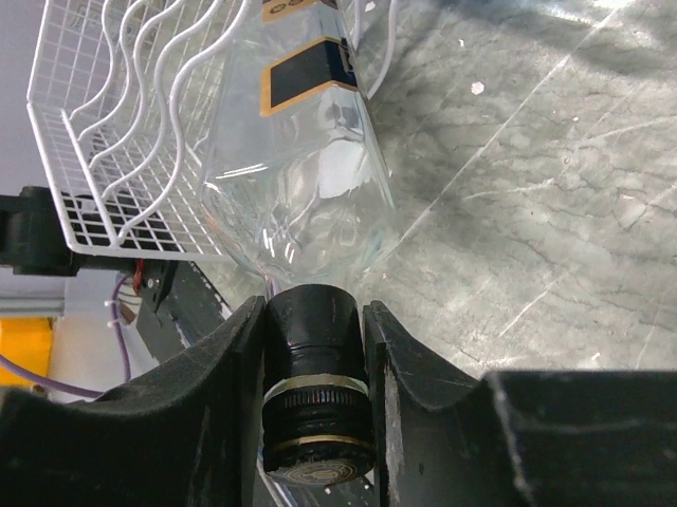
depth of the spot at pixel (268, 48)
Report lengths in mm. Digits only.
190
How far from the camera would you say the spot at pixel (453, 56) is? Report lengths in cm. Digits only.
24.9
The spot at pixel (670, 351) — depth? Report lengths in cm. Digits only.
16.9
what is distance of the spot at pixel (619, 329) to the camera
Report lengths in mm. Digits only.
181
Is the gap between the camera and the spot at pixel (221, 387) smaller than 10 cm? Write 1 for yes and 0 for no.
1
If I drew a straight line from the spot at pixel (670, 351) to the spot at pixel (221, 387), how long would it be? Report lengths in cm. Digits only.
16.8
